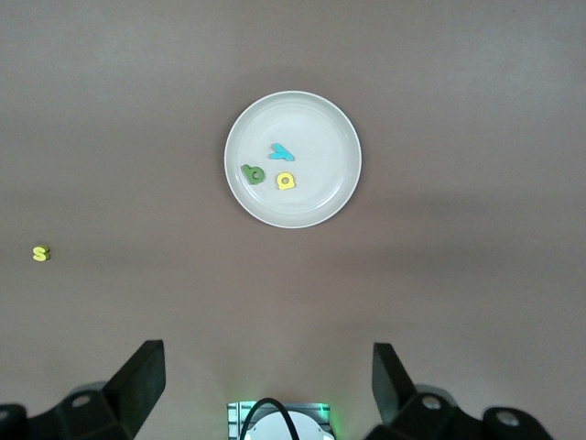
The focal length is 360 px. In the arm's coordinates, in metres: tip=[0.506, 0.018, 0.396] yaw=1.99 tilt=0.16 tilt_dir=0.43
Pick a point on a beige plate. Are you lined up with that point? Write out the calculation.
Beige plate: at (324, 197)
Going straight down, the gripper lands at: (284, 189)
Offset right in the image: about 0.061 m
Offset up in the image: about -0.013 m
Image right, in the arm's axes = (cos(yaw), sin(yaw)) = (cos(1.99), sin(1.99)) = (-0.407, 0.913)
Image up, in the arm's axes = (-sin(yaw), cos(yaw)) = (-0.913, -0.407)
Move = offset right * image right + offset up * image up = 0.061 * (-0.407, 0.913) + (-0.013) * (-0.913, -0.407) = (-0.013, 0.061) m
Target = tip + move = (0.506, 0.018) + (-0.013, 0.061) = (0.493, 0.079) m
Length of the move = sqrt((-0.013)^2 + 0.061^2) = 0.062 m
Lined up (within 0.02 m)? 0.062 >= 0.02, so no
